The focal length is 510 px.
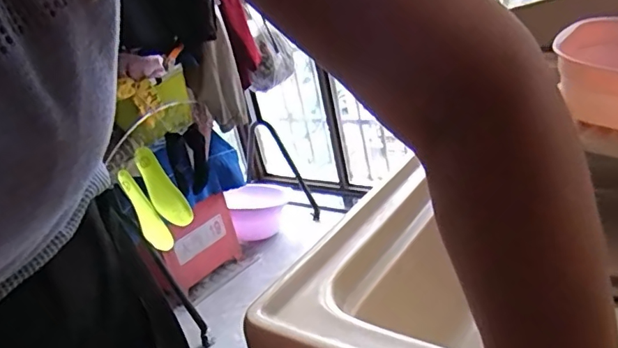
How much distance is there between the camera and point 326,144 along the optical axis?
2438 mm

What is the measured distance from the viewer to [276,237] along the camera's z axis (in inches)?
82.60

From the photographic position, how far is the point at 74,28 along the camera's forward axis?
226 mm

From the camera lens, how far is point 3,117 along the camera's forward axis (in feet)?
0.707

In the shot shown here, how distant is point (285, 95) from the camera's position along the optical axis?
2.491m

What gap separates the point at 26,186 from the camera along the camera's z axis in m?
0.233

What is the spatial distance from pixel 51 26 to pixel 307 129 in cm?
225.5

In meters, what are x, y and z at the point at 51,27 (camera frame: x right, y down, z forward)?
(-0.110, -0.062, 0.216)

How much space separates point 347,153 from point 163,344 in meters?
1.871

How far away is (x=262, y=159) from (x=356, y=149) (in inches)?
19.96

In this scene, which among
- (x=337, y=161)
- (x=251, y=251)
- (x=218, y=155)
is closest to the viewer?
(x=218, y=155)

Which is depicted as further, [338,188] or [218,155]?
[338,188]

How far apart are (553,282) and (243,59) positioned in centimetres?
144.5

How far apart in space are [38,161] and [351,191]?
2096mm

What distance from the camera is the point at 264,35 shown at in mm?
1800

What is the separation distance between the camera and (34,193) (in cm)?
23.8

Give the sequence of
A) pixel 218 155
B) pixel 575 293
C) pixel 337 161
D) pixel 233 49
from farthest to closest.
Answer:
pixel 337 161
pixel 218 155
pixel 233 49
pixel 575 293

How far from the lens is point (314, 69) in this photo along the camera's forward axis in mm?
2319

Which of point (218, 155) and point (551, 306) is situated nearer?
point (551, 306)

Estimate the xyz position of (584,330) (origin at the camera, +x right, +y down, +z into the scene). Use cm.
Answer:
(12.1, 6.8, 22.2)

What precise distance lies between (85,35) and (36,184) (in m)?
0.073

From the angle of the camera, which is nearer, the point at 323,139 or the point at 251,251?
the point at 251,251

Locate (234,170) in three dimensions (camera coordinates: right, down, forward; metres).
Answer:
(-0.276, -0.014, 1.881)
